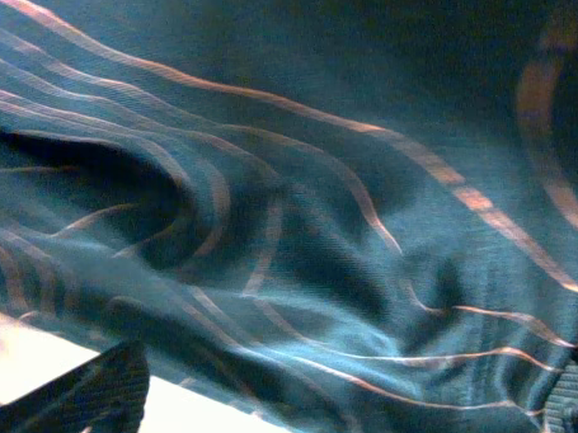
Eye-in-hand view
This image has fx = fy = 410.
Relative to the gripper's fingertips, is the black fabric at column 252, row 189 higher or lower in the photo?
In the photo, the black fabric at column 252, row 189 appears higher than the gripper's fingertips.

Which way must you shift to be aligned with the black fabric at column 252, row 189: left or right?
It's left for the black fabric at column 252, row 189.

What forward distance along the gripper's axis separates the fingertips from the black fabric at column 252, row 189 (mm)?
13 mm forward.

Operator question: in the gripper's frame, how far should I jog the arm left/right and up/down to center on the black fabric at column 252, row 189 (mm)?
Go 19 mm left and 40 mm up.

